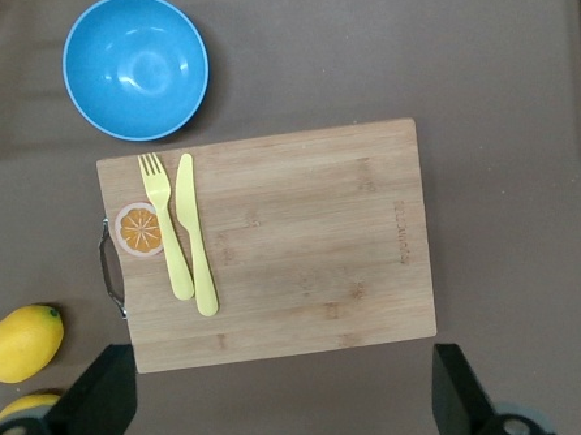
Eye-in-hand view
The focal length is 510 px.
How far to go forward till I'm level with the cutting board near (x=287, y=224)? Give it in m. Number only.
0.360

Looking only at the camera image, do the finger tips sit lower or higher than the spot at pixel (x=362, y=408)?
higher

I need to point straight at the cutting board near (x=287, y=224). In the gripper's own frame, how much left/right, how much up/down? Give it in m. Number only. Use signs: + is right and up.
-0.021, -0.032

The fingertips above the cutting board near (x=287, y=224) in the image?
no

